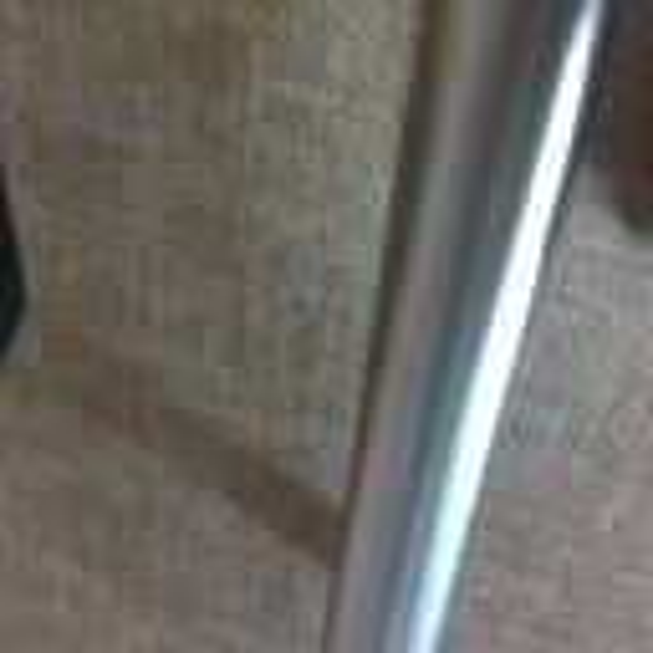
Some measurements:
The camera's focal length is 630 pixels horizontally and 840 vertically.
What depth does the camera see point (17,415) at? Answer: ~0.098m
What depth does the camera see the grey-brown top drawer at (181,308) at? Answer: ~0.086m
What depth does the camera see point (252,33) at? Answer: ~0.068m
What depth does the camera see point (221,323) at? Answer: ~0.087m
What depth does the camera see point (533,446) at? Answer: ~0.093m
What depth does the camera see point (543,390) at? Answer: ~0.088m
